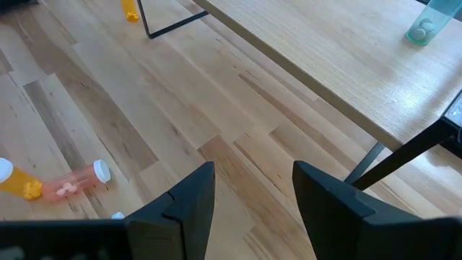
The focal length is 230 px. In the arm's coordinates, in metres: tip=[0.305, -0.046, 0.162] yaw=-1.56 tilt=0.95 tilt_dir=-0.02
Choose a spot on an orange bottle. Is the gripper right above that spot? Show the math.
Orange bottle: at (19, 184)
Where the gripper would land: (240, 235)
Error right in the picture ≈ -0.227 m
Error up in the picture ≈ 0.039 m
Picture right, in the arm's axes = (cos(yaw), sin(yaw)) = (cos(-1.56), sin(-1.56)) = (0.011, -1.000)
Picture up, in the arm's axes = (-sin(yaw), cos(yaw)) = (1.000, 0.011)
Move = error right × picture right + error up × picture up = -0.227 × (0.011, -1.000) + 0.039 × (1.000, 0.011) = (0.037, 0.227) m
Goal = tip + move = (0.305, -0.046) + (0.037, 0.227) = (0.342, 0.181) m
Distance to move = √(0.037² + 0.227²) = 0.230 m
Lined up (within 0.02 m)? 0.230 ≥ 0.02, so no
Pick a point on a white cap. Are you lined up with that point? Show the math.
White cap: at (99, 166)
Where the gripper would land: (240, 235)
Error right in the picture ≈ -0.157 m
Error up in the picture ≈ 0.065 m
Picture right, in the arm's axes = (cos(yaw), sin(yaw)) = (cos(-1.56), sin(-1.56)) = (0.011, -1.000)
Picture up, in the arm's axes = (-sin(yaw), cos(yaw)) = (1.000, 0.011)
Move = error right × picture right + error up × picture up = -0.157 × (0.011, -1.000) + 0.065 × (1.000, 0.011) = (0.063, 0.158) m
Goal = tip + move = (0.305, -0.046) + (0.063, 0.158) = (0.368, 0.112) m
Distance to move = √(0.063² + 0.158²) = 0.170 m
Lined up (within 0.02 m)? 0.170 ≥ 0.02, so no
